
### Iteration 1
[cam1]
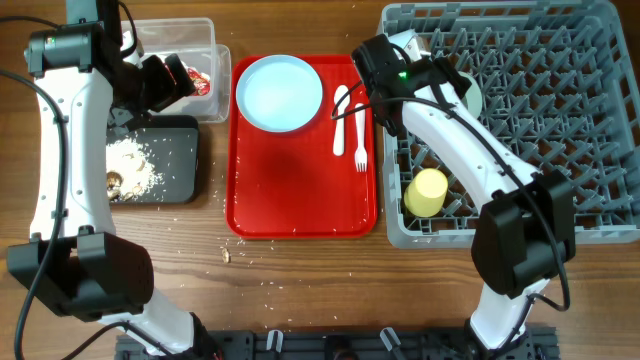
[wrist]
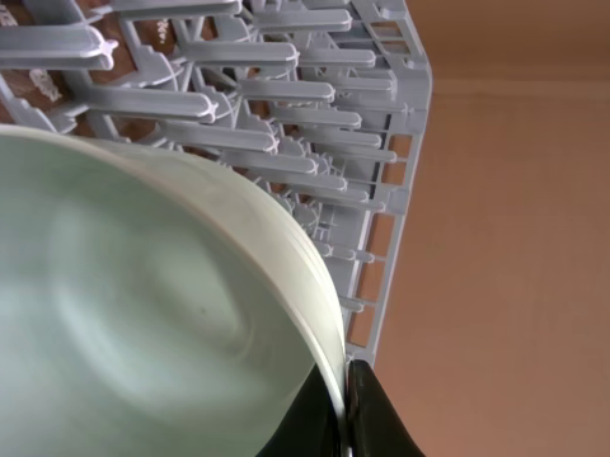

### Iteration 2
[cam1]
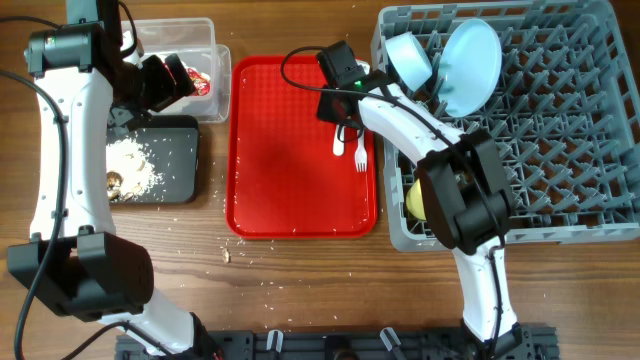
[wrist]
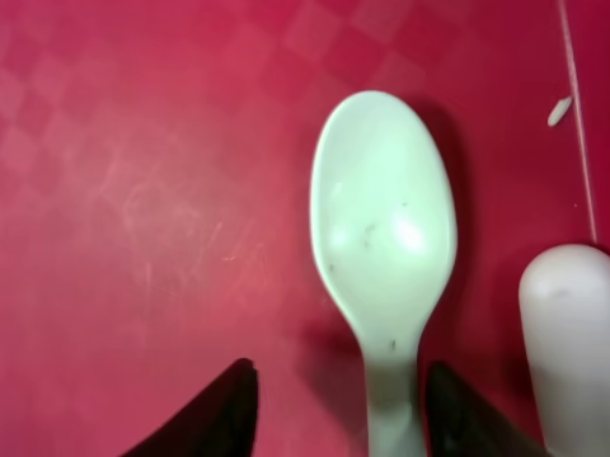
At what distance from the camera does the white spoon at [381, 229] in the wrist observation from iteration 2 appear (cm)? 9.1 centimetres
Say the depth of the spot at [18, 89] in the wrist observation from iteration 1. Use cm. 20.3 centimetres
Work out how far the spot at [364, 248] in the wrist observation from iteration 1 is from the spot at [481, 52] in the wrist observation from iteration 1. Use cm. 31.5 centimetres
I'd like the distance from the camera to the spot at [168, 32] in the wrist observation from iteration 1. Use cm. 26.4 centimetres
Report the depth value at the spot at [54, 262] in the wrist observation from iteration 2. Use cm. 13.3 centimetres
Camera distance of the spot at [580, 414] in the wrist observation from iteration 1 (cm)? 49.1 centimetres
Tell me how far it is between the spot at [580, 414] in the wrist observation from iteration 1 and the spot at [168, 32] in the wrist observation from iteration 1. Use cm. 60.8 centimetres
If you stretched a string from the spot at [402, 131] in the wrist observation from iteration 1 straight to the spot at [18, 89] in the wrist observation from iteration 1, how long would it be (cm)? 36.8 centimetres
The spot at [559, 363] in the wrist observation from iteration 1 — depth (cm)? 51.4 centimetres
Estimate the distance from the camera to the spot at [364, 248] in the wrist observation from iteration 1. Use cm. 48.0 centimetres
